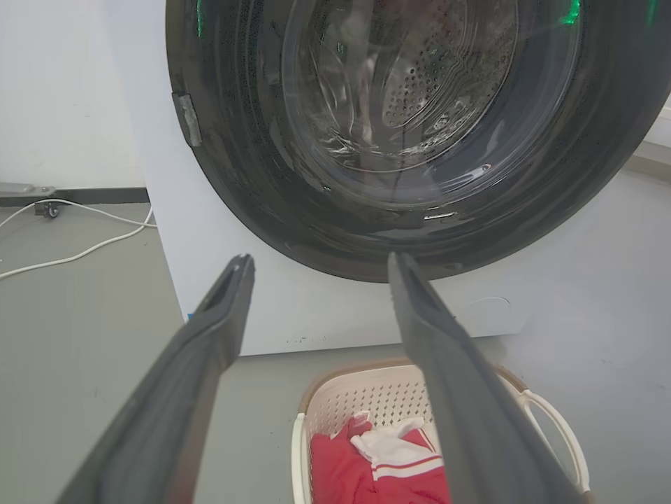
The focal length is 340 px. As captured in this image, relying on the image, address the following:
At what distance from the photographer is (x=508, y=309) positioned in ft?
2.04

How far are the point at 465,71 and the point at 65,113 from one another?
0.99 m

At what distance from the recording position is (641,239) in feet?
3.32

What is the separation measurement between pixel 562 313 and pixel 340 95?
0.70m

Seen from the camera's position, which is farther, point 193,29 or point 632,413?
point 632,413

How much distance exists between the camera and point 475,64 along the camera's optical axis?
38.6cm

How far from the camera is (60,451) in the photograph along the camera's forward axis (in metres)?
0.50

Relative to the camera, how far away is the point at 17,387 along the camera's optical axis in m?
0.57

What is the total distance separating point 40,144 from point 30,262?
33.5 cm

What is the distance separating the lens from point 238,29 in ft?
0.94

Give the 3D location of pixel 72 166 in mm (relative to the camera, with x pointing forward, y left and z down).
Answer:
(950, 758, -247)

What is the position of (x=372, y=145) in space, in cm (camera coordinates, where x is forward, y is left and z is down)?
(43.1, -4.7, -13.5)

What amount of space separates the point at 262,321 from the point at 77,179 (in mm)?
837

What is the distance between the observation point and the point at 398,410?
1.734ft

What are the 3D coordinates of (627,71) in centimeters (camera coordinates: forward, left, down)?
(33.4, -29.7, -18.3)

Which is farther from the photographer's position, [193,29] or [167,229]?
[167,229]

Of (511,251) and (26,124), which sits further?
(26,124)

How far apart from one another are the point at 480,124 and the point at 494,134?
0.02 meters

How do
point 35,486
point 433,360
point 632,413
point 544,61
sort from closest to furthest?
1. point 433,360
2. point 544,61
3. point 35,486
4. point 632,413

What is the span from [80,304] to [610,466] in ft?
3.35

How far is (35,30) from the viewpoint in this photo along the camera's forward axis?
72.7 centimetres

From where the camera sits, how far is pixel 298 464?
34.8cm

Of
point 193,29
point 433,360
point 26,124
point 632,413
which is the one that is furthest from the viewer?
point 26,124
